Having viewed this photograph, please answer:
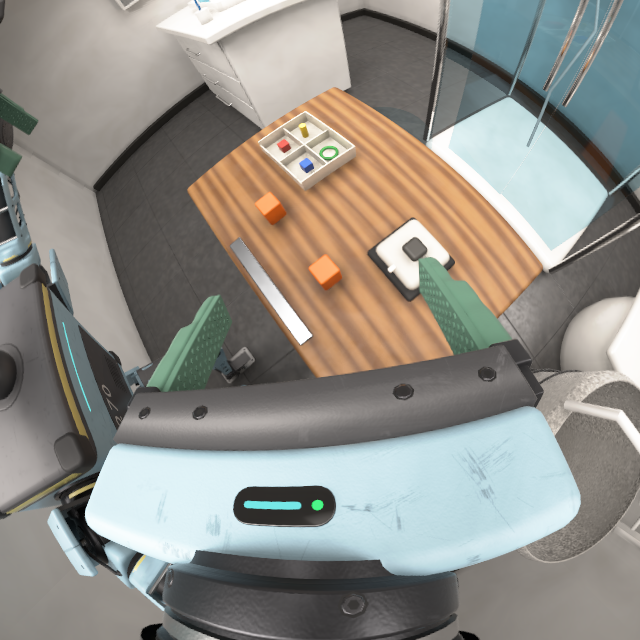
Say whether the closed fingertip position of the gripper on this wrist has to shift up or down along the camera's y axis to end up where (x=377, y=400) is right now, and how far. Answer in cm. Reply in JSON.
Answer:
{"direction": "down", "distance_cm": 3.3}

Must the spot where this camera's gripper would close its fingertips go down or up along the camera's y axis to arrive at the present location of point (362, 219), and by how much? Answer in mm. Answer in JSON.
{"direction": "up", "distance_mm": 177}

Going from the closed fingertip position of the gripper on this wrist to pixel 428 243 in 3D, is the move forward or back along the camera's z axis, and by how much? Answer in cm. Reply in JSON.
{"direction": "forward", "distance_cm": 28.8}

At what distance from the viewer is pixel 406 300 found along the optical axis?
1.554ft

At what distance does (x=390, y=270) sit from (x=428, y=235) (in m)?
0.097

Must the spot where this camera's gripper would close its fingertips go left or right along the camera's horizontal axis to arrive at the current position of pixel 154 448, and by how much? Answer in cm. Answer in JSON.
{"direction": "left", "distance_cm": 4.1}

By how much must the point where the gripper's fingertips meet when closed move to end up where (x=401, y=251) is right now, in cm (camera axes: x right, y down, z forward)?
(13.8, -9.9, 29.4)

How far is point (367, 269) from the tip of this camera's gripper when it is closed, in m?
0.360

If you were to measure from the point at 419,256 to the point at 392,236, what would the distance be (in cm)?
6.1

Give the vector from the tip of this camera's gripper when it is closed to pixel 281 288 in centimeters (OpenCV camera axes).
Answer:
(-7.2, -4.3, 36.7)

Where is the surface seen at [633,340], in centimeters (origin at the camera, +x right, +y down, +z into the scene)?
(123.0, 8.0, 58.8)

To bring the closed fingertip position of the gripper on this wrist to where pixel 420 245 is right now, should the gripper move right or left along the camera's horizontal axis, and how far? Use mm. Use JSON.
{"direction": "right", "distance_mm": 165}

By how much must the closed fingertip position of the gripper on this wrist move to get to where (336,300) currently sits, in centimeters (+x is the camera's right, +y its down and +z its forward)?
(3.0, -1.9, 34.5)

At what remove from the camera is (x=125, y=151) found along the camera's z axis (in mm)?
1762

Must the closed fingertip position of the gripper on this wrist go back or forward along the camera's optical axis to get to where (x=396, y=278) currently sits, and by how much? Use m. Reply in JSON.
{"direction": "forward", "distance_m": 0.315}

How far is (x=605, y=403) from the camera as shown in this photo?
0.593 m

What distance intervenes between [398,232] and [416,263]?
6.4cm

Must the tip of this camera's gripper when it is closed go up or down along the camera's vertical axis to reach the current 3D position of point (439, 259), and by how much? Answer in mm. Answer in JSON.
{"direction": "up", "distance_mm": 86}

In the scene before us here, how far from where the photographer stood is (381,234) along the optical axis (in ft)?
1.632

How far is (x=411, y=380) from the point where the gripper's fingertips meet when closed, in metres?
0.098
